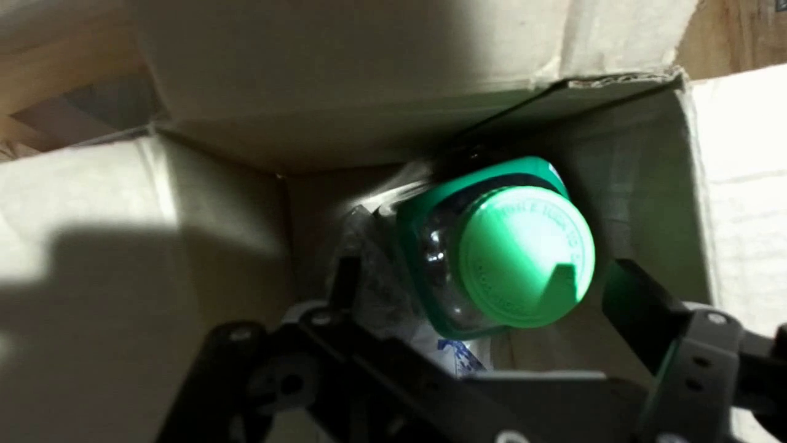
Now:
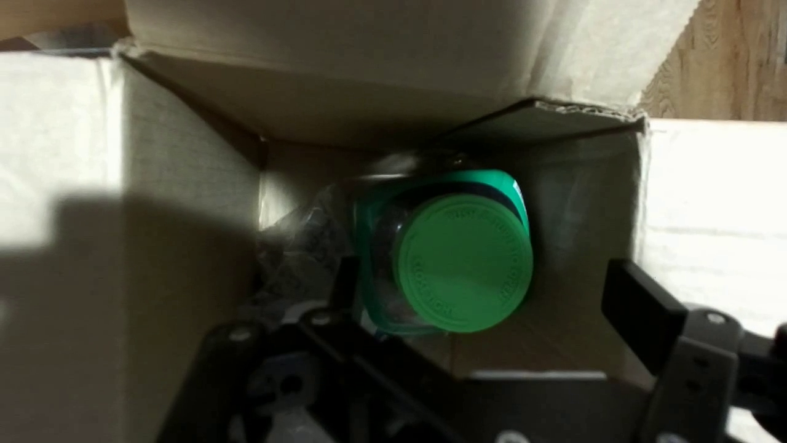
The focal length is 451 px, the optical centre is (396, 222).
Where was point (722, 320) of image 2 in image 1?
on the gripper
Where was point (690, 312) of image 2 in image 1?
on the gripper
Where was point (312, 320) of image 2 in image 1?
on the gripper
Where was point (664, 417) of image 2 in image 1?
on the gripper
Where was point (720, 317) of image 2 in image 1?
on the gripper
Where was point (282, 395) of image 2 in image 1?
on the gripper
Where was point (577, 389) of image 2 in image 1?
on the gripper
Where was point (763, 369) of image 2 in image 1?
on the gripper
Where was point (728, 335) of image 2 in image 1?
on the gripper
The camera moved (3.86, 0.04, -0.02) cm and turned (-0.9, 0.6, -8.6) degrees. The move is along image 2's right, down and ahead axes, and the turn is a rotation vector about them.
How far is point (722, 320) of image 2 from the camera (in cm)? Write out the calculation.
Same point in image 1: it moves with the camera, so can't triangulate
Estimated depth ≈ 11.4 cm
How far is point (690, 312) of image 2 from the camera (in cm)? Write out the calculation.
Same point in image 1: it moves with the camera, so can't triangulate
Estimated depth ≈ 12.0 cm
